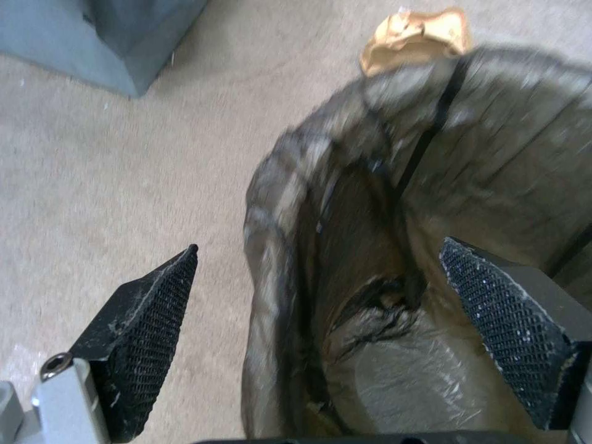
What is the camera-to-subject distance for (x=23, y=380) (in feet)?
1.191

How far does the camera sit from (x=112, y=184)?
48.7 cm

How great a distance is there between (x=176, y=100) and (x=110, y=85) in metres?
0.125

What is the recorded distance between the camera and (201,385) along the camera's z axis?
37.0 cm

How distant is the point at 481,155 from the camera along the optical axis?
21.9 centimetres

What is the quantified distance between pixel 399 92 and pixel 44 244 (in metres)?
0.520

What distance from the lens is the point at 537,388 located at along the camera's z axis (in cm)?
7.7

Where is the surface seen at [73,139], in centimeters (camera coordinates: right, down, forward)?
(-39.2, -11.3, 52.3)

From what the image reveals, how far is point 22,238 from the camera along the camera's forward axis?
1.470ft

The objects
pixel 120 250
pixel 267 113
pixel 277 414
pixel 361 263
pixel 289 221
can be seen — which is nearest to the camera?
pixel 277 414

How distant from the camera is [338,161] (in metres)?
0.174

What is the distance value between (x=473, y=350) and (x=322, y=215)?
11.10 inches

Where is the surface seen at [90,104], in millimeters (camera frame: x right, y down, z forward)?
(-385, -169, 555)

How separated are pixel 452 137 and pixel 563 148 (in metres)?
0.066

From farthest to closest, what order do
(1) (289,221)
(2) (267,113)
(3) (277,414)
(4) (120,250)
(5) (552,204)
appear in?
(2) (267,113)
(4) (120,250)
(5) (552,204)
(1) (289,221)
(3) (277,414)

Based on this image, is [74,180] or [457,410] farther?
[74,180]

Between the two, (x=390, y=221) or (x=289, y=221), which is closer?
(x=289, y=221)

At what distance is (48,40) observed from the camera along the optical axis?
524mm

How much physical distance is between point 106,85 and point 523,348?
673mm

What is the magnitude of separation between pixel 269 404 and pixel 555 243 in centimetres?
24.3

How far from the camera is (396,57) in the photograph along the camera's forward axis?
1.722 ft

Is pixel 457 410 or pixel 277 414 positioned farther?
pixel 457 410

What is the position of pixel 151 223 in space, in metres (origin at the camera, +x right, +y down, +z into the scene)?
(-0.222, -0.002, 0.459)
